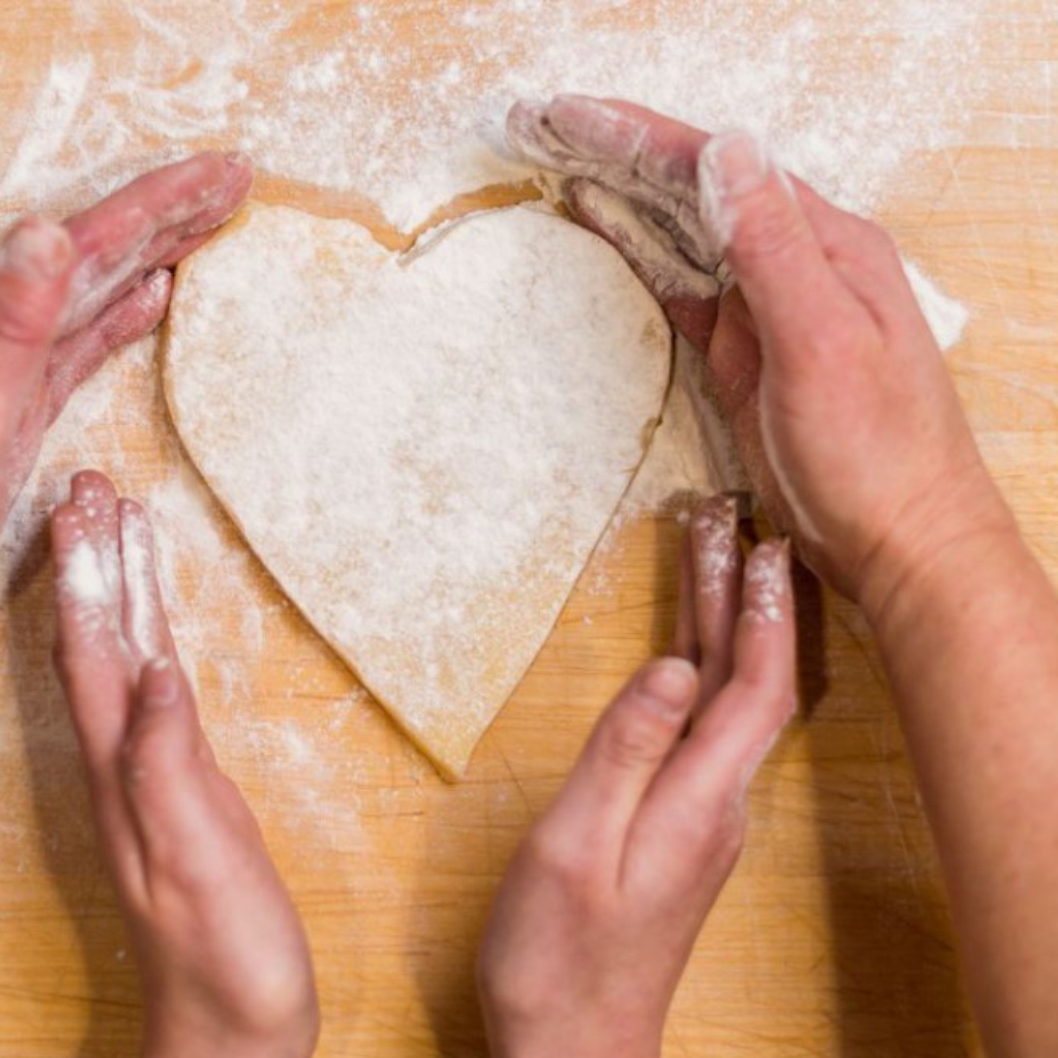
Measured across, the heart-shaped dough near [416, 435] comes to 16.5 cm.
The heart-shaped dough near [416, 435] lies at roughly 66.2 cm from the camera.
